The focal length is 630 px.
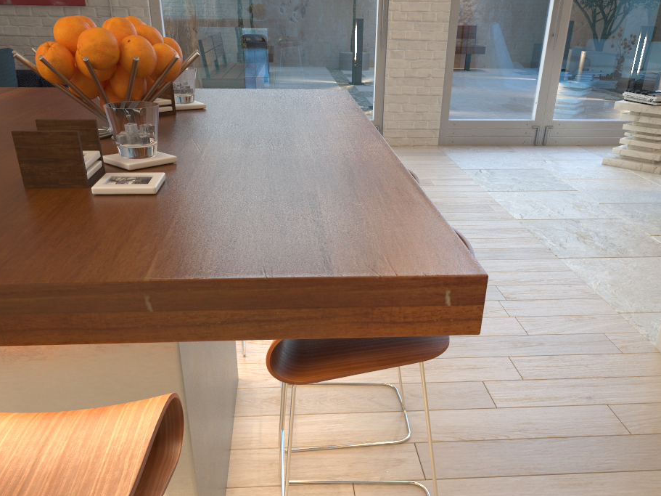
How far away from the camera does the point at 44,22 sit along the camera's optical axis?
19.0 feet

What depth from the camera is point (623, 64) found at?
633 centimetres

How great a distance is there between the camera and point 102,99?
1396 millimetres

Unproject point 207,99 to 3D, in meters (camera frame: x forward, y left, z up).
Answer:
(2.00, 0.36, 0.43)

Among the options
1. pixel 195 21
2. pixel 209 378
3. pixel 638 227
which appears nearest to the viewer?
pixel 209 378

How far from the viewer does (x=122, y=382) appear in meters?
1.07

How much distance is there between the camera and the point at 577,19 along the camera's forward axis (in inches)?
243

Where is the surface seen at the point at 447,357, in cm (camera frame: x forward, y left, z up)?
(239, -45, -42)

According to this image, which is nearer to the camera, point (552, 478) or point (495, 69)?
point (552, 478)

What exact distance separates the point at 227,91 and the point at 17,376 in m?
1.35

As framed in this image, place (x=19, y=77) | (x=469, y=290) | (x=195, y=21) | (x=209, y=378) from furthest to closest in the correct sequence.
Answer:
(x=195, y=21) → (x=19, y=77) → (x=209, y=378) → (x=469, y=290)

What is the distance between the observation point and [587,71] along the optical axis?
6.32 metres

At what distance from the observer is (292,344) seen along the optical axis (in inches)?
48.7

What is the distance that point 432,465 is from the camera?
145 centimetres

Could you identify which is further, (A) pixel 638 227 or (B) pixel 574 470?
(A) pixel 638 227

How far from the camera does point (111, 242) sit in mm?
777

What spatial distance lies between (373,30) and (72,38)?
5078 millimetres

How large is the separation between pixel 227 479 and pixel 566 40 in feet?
18.7

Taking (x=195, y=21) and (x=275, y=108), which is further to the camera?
(x=195, y=21)

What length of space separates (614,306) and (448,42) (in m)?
3.84

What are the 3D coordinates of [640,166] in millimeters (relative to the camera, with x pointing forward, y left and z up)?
(5453, -2567, 655)

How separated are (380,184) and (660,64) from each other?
20.6 ft

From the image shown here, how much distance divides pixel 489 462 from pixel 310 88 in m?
4.91
